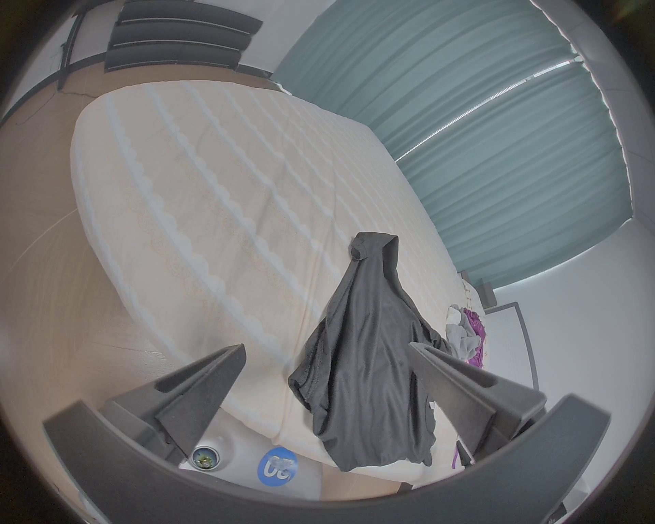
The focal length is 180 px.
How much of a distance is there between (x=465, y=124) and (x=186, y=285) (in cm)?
181.8

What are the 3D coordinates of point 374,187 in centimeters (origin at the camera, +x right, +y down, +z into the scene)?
(16.2, -25.7, 56.7)

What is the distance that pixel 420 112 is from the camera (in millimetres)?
1047

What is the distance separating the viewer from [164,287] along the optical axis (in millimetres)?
129

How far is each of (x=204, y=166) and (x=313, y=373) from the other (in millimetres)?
294

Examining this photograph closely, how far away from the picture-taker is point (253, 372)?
15.6 centimetres

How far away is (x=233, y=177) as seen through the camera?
215mm

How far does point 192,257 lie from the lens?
15.4 cm

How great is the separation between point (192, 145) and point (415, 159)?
1.615 m

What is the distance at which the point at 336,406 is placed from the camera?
0.613 ft

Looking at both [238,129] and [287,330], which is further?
[238,129]

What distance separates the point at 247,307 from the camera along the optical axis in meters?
0.178

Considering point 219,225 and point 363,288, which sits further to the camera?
point 363,288

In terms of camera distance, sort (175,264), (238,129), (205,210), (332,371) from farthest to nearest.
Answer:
(238,129) > (332,371) > (205,210) > (175,264)

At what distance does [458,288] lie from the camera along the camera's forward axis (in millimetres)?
1070

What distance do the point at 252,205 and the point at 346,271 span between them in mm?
181

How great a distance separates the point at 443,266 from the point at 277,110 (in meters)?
1.075

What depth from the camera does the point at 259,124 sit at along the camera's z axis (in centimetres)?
29.2

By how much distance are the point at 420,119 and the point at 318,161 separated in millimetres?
1388

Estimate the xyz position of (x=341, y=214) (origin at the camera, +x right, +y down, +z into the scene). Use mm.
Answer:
(30, -99, 358)

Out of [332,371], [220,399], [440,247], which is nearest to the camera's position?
[220,399]

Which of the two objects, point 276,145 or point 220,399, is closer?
point 220,399

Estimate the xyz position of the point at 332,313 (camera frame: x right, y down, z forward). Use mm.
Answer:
(8, 70, 234)
